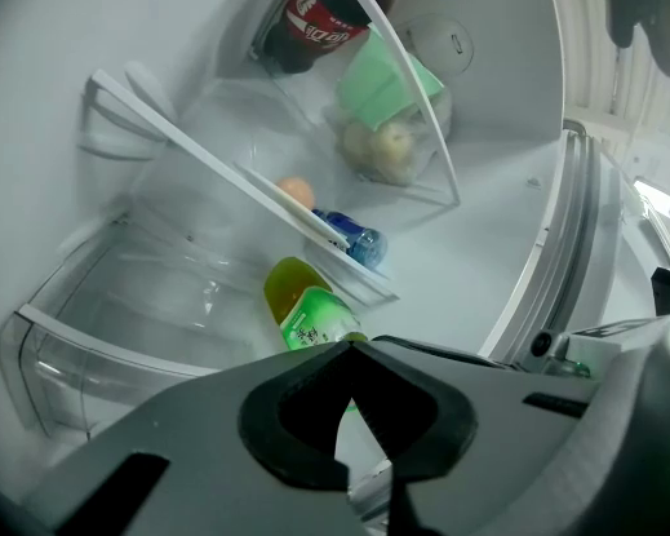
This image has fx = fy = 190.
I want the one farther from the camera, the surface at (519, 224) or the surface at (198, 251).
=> surface at (198, 251)
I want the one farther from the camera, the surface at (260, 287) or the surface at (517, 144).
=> surface at (260, 287)
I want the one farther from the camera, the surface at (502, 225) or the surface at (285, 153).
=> surface at (285, 153)
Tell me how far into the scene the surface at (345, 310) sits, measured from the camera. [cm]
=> 28.0
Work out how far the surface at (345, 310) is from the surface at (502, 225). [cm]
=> 27.6
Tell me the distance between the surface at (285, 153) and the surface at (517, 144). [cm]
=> 46.5
